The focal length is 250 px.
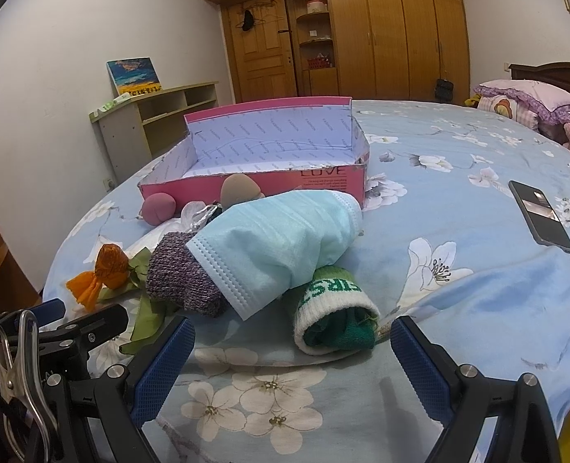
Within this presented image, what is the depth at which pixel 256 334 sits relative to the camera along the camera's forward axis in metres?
0.159

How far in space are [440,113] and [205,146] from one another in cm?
92.1

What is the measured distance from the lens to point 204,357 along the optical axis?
0.423ft

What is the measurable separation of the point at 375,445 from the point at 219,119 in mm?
438

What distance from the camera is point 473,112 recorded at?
840 millimetres

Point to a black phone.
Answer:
(541, 216)

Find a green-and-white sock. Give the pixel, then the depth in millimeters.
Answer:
[334,321], 133 millimeters

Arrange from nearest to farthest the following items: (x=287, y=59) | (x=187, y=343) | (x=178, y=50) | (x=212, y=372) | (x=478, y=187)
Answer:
(x=187, y=343), (x=212, y=372), (x=478, y=187), (x=178, y=50), (x=287, y=59)

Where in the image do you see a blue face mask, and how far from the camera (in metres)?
(285, 243), 0.136 metres

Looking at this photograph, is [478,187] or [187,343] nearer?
[187,343]

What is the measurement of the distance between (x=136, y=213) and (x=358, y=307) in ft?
1.056

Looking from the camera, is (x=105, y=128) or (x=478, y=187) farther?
(x=105, y=128)

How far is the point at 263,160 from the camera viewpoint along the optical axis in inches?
14.89

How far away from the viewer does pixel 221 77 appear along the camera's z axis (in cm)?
279.7

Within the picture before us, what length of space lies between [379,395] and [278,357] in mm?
63

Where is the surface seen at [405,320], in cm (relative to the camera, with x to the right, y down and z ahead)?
(5.3, 3.8, 9.6)

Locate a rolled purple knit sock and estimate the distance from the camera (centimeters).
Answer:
(182, 275), 16.0 centimeters

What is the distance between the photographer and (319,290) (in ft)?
0.467

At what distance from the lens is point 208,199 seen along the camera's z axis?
0.913ft

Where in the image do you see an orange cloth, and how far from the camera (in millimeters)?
(104,271), 181 millimeters

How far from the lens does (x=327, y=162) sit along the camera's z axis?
345mm

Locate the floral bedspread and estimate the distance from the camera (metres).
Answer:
(457, 177), 0.285 metres

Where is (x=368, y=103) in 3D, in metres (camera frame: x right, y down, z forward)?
(0.380, -0.602, 1.024)
